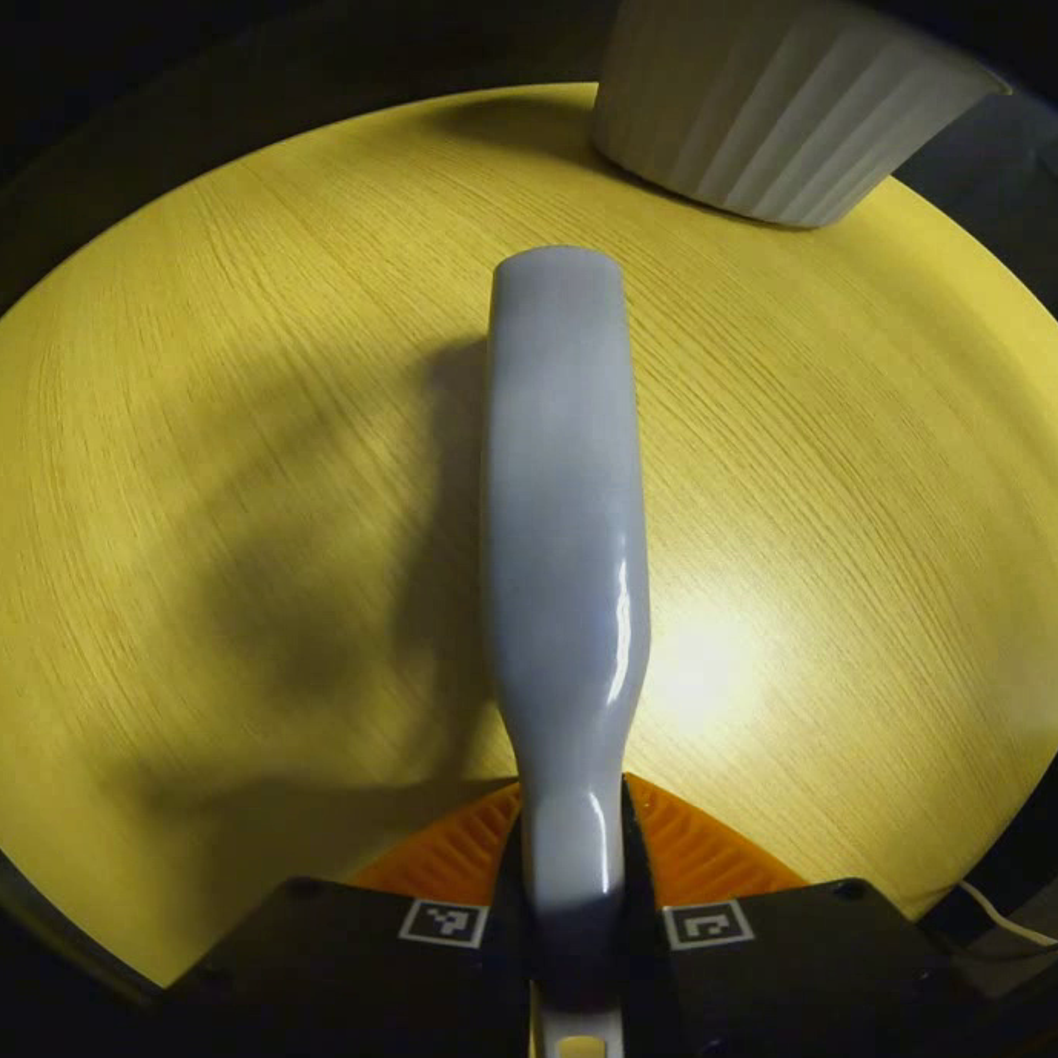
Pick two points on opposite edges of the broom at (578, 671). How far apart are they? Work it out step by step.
Physical span ≈ 3.1 cm
Endpoints: (493, 675), (645, 669)
Apparent span = sqrt((645 - 493)^2 + (675 - 669)^2) = 152 px
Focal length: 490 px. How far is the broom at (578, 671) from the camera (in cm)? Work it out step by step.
Depth = focal length * physical span / apparent span = 490 * 3.1 / 152 = 10.0 cm
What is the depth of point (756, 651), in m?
0.15
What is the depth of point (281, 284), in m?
0.14
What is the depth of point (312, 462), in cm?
13.3
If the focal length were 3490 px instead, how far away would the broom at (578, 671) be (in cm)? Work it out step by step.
Depth = focal length * physical span / apparent span = 3490 * 3.1 / 152 = 71.2 cm
